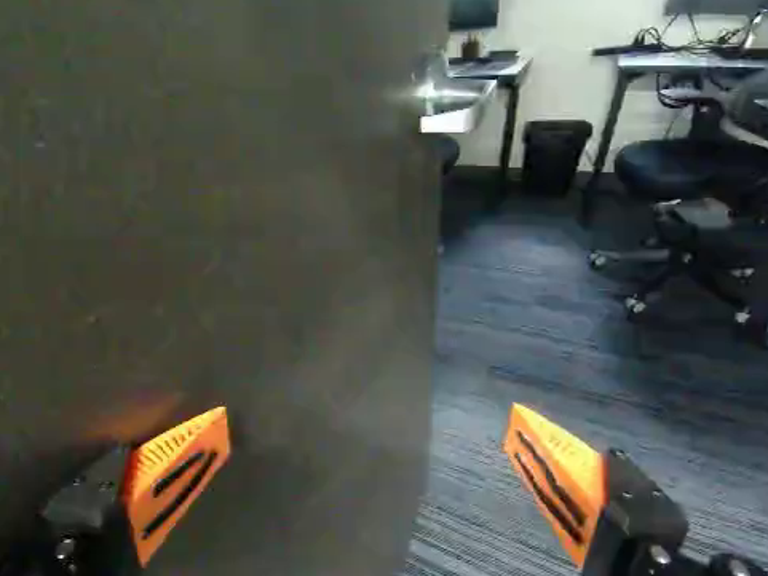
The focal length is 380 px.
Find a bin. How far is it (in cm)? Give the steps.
Position in the image: (556, 152)
Endpoints: (524, 156), (580, 159)
Size in pixels = sqrt((580 - 524)^2 + (159 - 156)^2) = 56 px
Actual size ≈ 31.9 cm
Distance = focal length * actual size / size in pixels = 380 * 31.9 / 56 = 216.5 cm
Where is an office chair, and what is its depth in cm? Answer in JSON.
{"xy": [679, 169], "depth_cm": 129.4}
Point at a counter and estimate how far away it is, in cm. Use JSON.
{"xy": [692, 63], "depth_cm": 162.5}
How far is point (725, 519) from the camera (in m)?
0.935
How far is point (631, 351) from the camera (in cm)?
137.6
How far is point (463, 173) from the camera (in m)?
2.782
